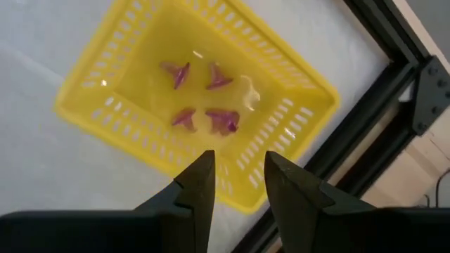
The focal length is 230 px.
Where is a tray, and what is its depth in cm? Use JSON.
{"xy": [295, 133], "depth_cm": 17.6}
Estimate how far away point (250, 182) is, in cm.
18.9
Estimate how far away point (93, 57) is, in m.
0.12
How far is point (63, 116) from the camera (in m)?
0.13
